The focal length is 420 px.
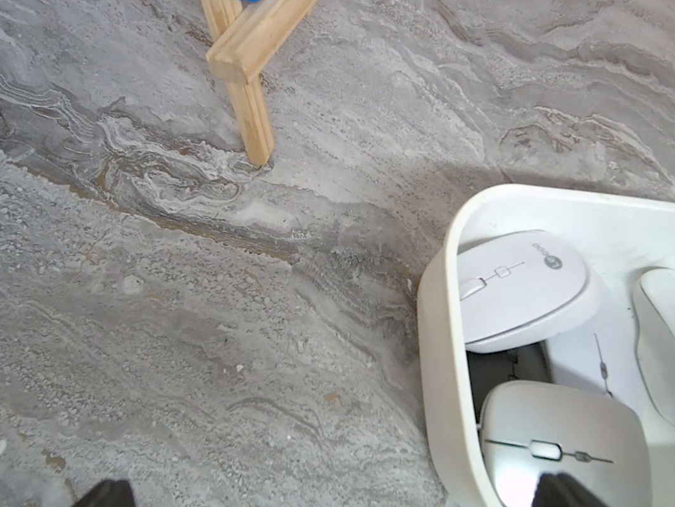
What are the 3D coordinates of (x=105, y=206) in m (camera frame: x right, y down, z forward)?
(-0.128, -0.024, 0.234)

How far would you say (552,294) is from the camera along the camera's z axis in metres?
0.220

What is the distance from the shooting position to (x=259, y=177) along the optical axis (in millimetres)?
261

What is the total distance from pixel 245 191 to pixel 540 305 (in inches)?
6.85

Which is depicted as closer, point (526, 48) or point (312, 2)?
point (312, 2)

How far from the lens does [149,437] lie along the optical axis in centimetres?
20.0

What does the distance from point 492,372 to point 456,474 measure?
0.056 m

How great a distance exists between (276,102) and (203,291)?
13.0 cm

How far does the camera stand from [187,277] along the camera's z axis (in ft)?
0.756

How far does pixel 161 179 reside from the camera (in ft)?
0.809

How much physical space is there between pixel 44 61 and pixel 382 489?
30.1cm

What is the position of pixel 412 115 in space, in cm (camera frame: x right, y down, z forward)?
(5.4, -9.4, 30.8)

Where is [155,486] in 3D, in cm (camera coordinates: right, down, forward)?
(-8.4, 9.9, 19.4)

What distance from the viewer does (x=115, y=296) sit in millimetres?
219

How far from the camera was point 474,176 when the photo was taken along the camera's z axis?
30.2 cm

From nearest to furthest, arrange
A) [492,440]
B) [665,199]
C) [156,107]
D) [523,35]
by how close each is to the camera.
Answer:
[492,440] → [156,107] → [665,199] → [523,35]

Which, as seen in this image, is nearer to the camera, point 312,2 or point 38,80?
point 312,2

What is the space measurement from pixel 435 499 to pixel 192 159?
0.223 meters

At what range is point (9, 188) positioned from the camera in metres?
0.225

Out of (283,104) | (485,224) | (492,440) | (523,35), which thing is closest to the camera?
(492,440)

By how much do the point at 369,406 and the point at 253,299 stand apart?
0.272 feet

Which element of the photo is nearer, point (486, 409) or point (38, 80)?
point (486, 409)

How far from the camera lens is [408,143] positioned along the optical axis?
0.297m
